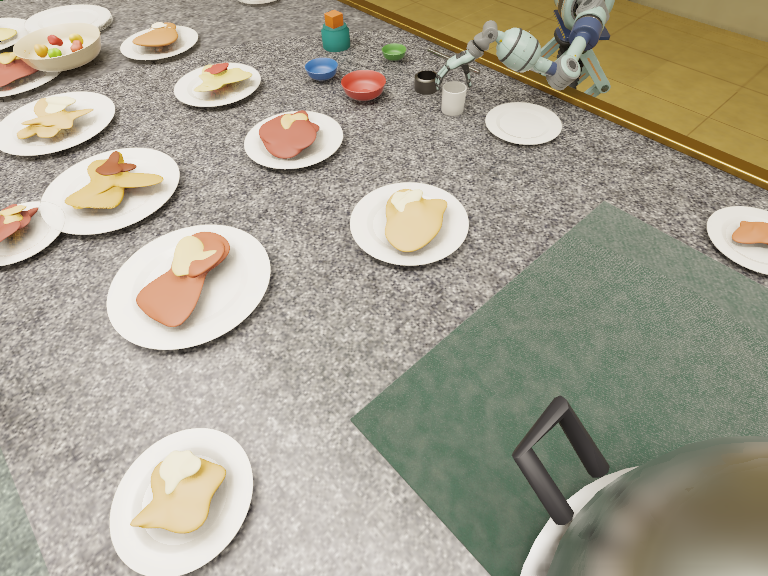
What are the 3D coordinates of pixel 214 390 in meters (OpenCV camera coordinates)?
(-0.402, 0.243, 1.080)

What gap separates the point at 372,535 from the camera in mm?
883

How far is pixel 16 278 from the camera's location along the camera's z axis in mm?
1312

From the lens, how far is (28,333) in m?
1.193

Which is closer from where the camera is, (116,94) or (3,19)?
(116,94)

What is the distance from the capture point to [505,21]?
437.9 cm

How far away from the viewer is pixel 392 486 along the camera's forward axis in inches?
36.90

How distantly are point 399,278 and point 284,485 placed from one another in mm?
602

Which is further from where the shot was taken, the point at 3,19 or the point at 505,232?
the point at 3,19

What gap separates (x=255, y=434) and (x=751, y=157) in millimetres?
3581

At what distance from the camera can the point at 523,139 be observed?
5.379 ft

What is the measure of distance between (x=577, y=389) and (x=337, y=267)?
698mm

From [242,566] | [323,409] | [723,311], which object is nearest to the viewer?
[242,566]

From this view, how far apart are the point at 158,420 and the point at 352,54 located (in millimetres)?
1776

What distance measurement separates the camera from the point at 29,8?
2527 mm

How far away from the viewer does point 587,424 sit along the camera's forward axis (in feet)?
3.276

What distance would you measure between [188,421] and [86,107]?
1528 millimetres

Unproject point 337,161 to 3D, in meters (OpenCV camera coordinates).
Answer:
(-0.164, -0.447, 1.609)

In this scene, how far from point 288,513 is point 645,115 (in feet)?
11.985

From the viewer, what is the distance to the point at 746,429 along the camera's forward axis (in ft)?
3.224

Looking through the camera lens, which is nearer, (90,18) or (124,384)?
(124,384)

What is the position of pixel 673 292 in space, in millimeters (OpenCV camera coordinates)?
(770, 12, 1212)

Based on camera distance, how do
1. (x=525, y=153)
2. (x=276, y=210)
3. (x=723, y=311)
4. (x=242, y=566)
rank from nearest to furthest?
(x=242, y=566)
(x=723, y=311)
(x=276, y=210)
(x=525, y=153)
